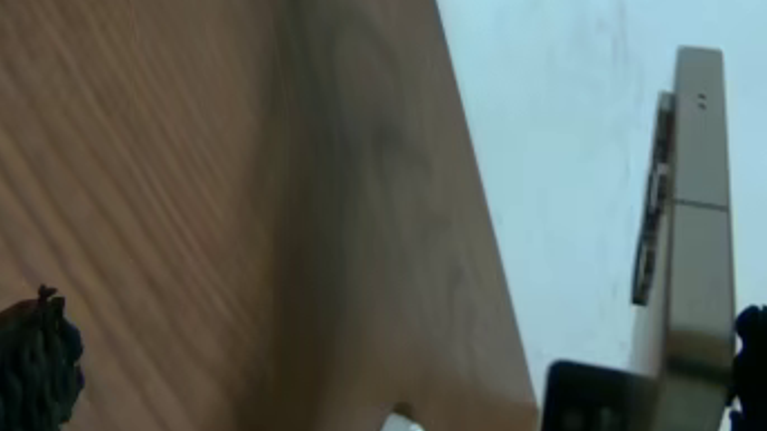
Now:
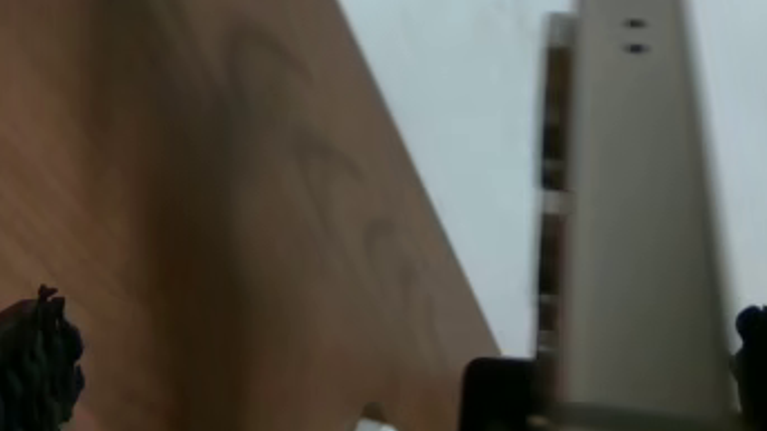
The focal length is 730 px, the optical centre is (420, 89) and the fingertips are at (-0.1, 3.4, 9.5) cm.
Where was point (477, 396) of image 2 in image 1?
[558, 391]
